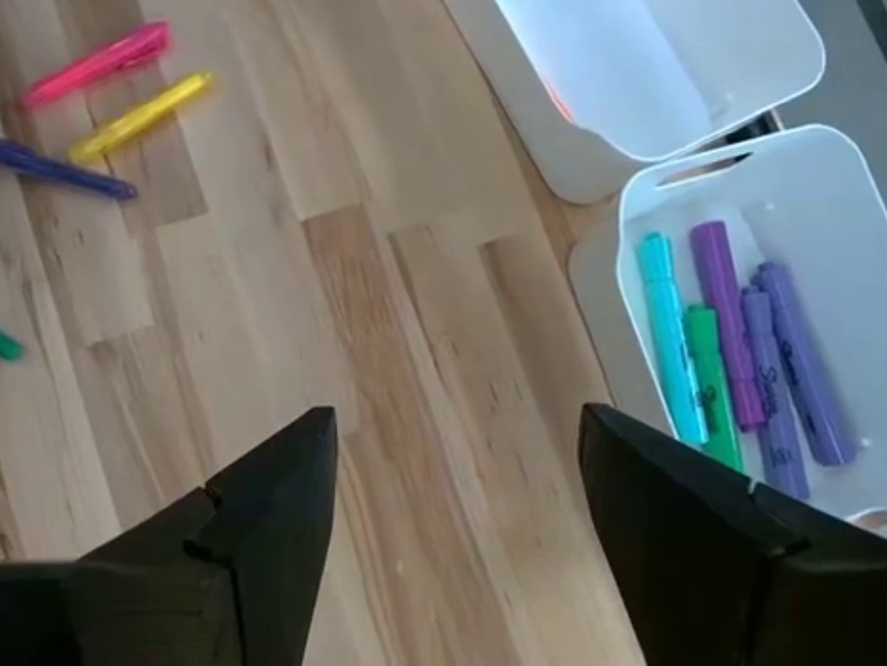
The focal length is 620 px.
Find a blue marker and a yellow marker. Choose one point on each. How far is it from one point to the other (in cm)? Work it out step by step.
Blue marker: at (676, 372), depth ≈ 33.5 cm
Yellow marker: at (149, 113), depth ≈ 33.0 cm
Difference in the image plane ≈ 31.7 cm
Depth difference = 33.5 - 33.0 = 0.5 cm
Straight-line distance = sqrt(difference in the image plane^2 + depth difference^2) = sqrt(31.7^2 + 0.5^2) = 31.7 cm
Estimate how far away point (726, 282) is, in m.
0.347
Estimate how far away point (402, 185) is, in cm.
35.2
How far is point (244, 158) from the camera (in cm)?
34.1
